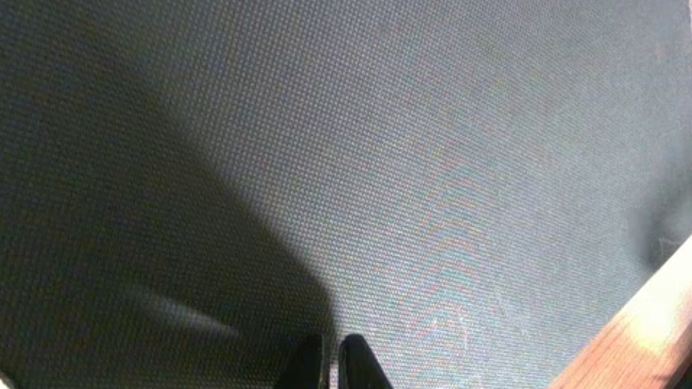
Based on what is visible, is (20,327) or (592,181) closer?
(20,327)

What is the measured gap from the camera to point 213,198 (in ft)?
0.263

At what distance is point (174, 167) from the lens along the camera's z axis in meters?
0.076

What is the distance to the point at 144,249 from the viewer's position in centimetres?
7.5

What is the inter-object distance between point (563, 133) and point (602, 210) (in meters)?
0.031

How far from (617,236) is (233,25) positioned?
0.131 m

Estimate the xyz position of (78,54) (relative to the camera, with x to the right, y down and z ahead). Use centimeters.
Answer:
(-3.9, -2.1, 6.7)

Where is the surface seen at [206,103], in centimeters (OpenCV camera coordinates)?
(-2.3, -1.5, 7.8)

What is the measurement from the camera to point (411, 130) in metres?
0.102

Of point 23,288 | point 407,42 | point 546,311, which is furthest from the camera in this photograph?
point 546,311

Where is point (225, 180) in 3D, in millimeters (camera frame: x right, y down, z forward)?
(-21, -3, 81)

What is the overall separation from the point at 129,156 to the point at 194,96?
0.047 feet

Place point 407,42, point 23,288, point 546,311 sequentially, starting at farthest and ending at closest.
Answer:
point 546,311
point 407,42
point 23,288

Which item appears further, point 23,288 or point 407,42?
point 407,42

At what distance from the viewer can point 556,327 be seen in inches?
5.45

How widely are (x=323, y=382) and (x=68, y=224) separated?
0.154ft

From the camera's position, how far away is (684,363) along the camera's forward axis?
42.2 cm

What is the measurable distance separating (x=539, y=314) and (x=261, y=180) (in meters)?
0.092

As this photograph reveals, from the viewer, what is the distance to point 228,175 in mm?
81

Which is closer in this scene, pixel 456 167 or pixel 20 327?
pixel 20 327

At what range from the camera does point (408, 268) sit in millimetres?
105

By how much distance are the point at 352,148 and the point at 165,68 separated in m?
0.038

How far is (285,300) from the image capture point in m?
0.089
